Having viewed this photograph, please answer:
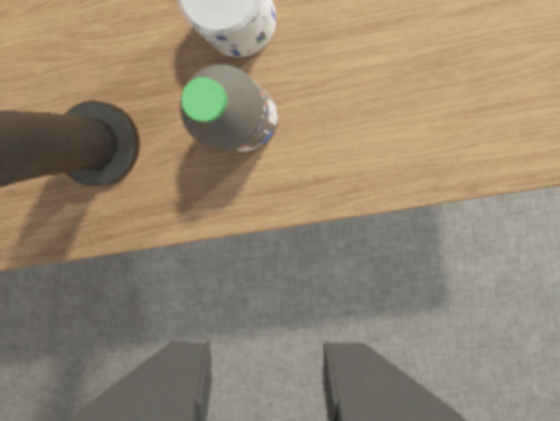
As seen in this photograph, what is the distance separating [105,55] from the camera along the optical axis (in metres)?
0.593

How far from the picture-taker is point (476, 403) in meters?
1.254

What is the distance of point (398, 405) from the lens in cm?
10.9

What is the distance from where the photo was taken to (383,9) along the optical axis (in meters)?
0.561

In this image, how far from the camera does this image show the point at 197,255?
4.223 feet

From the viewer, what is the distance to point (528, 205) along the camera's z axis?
47.49 inches

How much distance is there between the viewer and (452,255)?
123.1cm

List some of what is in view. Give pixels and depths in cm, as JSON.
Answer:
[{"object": "can", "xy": [226, 0], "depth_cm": 46.7}, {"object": "bottle", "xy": [233, 114], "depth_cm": 42.3}]
